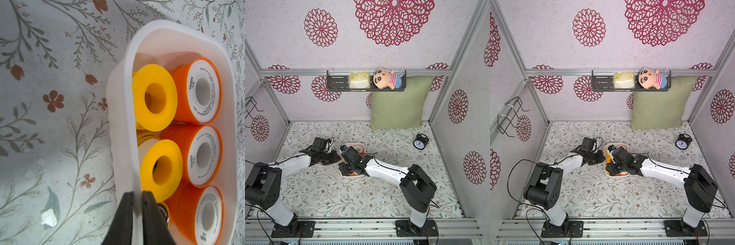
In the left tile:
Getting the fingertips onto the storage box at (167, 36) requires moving 0.023 m right, 0.097 m up and 0.081 m forward.
